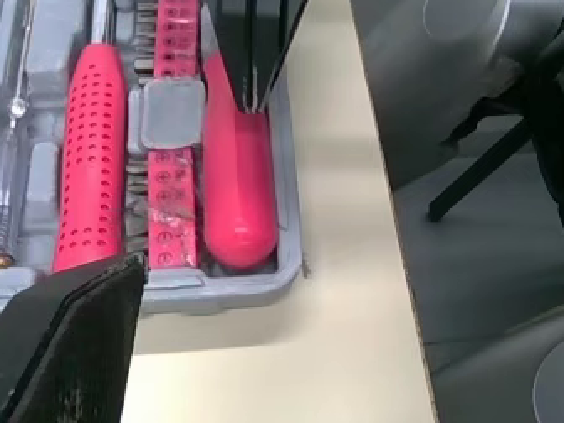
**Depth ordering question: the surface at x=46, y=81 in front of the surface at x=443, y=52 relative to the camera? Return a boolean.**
true

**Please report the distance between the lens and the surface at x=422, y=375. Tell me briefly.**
Estimated at 21.5 centimeters.

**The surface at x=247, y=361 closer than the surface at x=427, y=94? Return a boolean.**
true

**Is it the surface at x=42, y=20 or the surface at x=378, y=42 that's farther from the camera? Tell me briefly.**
The surface at x=378, y=42 lies farther out.

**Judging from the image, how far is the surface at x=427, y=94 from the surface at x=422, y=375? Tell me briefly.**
My estimate is 23.6 centimeters.

